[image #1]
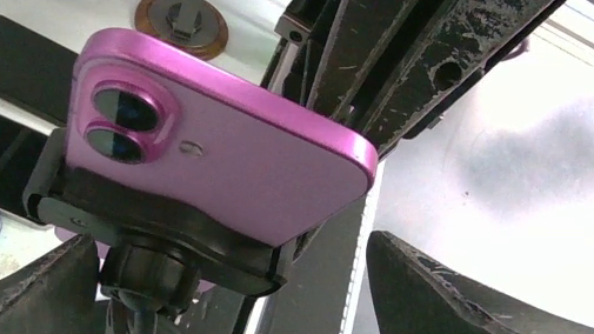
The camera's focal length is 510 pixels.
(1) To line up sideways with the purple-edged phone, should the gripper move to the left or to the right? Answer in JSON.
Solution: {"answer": "left"}
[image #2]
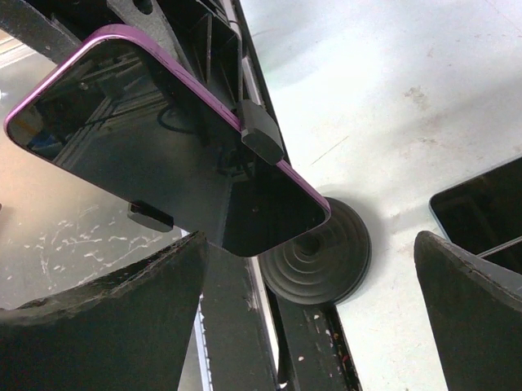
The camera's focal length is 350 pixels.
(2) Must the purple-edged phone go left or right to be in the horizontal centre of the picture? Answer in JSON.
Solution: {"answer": "right"}
